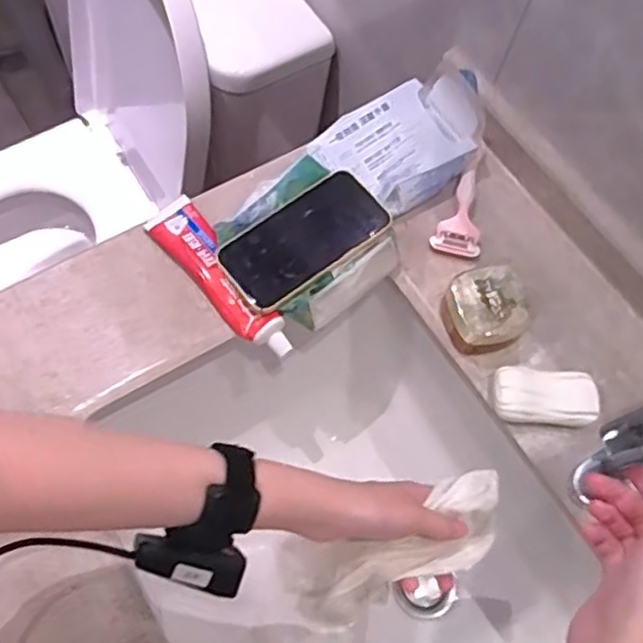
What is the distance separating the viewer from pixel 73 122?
1.245m

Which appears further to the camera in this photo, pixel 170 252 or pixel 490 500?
pixel 170 252

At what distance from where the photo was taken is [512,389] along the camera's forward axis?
56.1 centimetres

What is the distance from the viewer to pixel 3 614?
0.476 metres

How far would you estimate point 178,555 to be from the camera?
1.344 feet

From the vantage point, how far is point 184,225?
2.006 feet

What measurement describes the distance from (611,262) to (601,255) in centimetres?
2.0

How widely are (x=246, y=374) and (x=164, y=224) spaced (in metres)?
0.160

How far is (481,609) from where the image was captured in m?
0.679

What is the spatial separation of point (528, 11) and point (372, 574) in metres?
0.479

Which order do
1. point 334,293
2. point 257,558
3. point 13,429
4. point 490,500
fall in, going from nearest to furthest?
point 13,429
point 490,500
point 334,293
point 257,558

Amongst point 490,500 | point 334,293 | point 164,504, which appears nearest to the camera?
point 164,504

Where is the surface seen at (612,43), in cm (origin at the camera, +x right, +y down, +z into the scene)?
(22.5, -21.6, 56.6)

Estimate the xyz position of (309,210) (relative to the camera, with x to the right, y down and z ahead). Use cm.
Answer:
(-1.2, -9.8, 61.9)

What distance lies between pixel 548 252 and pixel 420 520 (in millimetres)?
316

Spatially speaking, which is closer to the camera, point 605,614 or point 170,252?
point 605,614

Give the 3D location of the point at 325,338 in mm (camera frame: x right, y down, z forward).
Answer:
(2, 18, 692)

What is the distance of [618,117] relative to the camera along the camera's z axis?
23.34 inches

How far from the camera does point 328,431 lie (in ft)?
2.362

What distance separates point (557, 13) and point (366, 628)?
56.3 cm

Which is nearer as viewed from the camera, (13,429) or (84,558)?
(13,429)

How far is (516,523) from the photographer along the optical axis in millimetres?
718

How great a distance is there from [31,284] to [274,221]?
0.721ft
